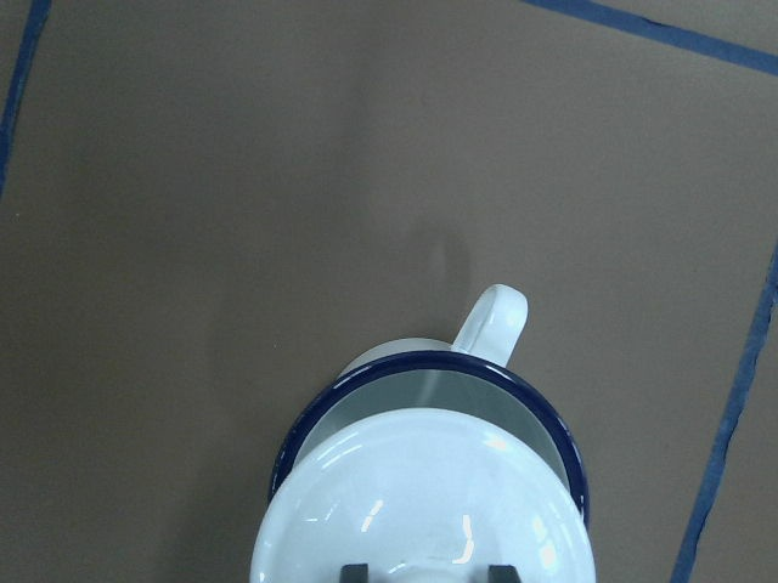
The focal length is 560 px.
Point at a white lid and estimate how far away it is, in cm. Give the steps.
Pixel: (426, 492)
Opposite edges: (275, 495), (569, 495)
Size in the image = 569 - 275 = 294 px
Actual size ≈ 8.3 cm
Distance = focal length * actual size / size in the image = 560 * 8.3 / 294 = 15.8 cm
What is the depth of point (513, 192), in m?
0.289
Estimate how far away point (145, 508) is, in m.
0.296
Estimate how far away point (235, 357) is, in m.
0.293
